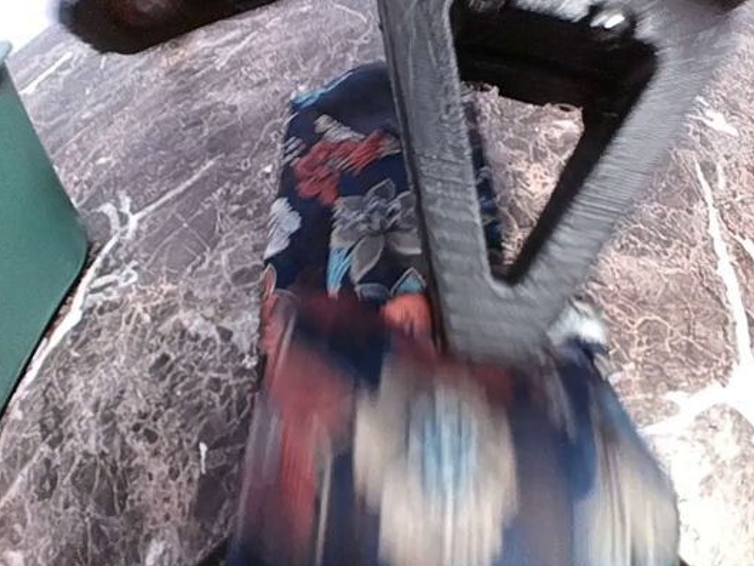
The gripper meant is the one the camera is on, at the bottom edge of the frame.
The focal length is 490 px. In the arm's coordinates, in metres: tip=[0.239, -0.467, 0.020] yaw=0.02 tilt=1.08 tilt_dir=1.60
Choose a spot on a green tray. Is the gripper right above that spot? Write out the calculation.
Green tray: pixel (33, 236)
Going straight down, the gripper lands at: (438, 552)
Gap right in the picture ≈ -0.127 m
Gap up in the picture ≈ 0.075 m
Picture right, in the arm's axes = (cos(yaw), sin(yaw)) = (cos(0.02), sin(0.02)) = (1.000, 0.020)
Picture up, in the arm's axes = (-sin(yaw), cos(yaw)) = (-0.020, 1.000)
Move = gap right · picture right + gap up · picture up = -0.127 · (1.000, 0.020) + 0.075 · (-0.020, 1.000) = (-0.129, 0.072) m
Goal = tip + move = (0.239, -0.467) + (-0.129, 0.072) = (0.110, -0.395) m
Distance to move = √((-0.129)² + 0.072²) = 0.148 m
Lined up (within 0.02 m)? 0.148 ≥ 0.02, so no
